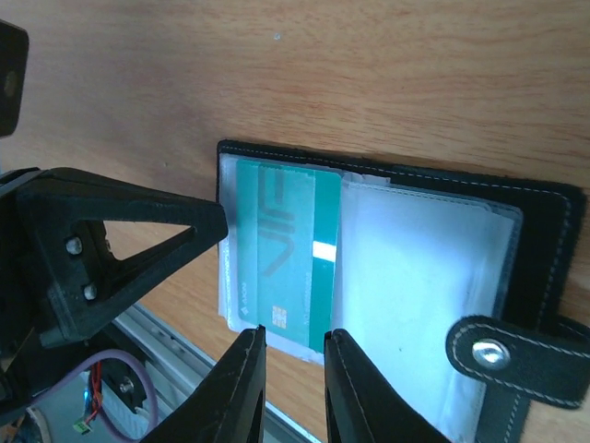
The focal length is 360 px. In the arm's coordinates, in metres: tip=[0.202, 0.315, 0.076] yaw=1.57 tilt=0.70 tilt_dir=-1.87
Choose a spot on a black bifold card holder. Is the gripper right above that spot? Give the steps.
Black bifold card holder: pixel (443, 267)
Spot straight below the gripper: (387, 279)
Error right in the image ≈ 0.020 m
Error up in the image ≈ 0.010 m
Image right, in the arm's axes = (cos(yaw), sin(yaw)) = (cos(1.57), sin(1.57)) = (0.001, 1.000)
Image up, in the arm's axes = (-sin(yaw), cos(yaw)) = (-1.000, 0.001)
Move = error right × image right + error up × image up = 0.020 × (0.001, 1.000) + 0.010 × (-1.000, 0.001) = (-0.010, 0.020) m
Goal = tip + move = (0.202, 0.315) + (-0.010, 0.020) = (0.192, 0.335) m
Distance to move = √((-0.010)² + 0.020²) = 0.022 m
Lined up (within 0.02 m)? 0.022 ≥ 0.02, so no
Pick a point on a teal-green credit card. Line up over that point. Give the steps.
Teal-green credit card: pixel (288, 211)
Spot straight below the gripper: (387, 279)
Error right in the image ≈ -0.046 m
Error up in the image ≈ 0.019 m
Image right, in the arm's axes = (cos(yaw), sin(yaw)) = (cos(1.57), sin(1.57)) = (0.001, 1.000)
Image up, in the arm's axes = (-sin(yaw), cos(yaw)) = (-1.000, 0.001)
Move = error right × image right + error up × image up = -0.046 × (0.001, 1.000) + 0.019 × (-1.000, 0.001) = (-0.019, -0.046) m
Goal = tip + move = (0.202, 0.315) + (-0.019, -0.046) = (0.183, 0.269) m
Distance to move = √((-0.019)² + (-0.046)²) = 0.050 m
Already lined up (within 0.02 m)? 0.050 ≥ 0.02, so no
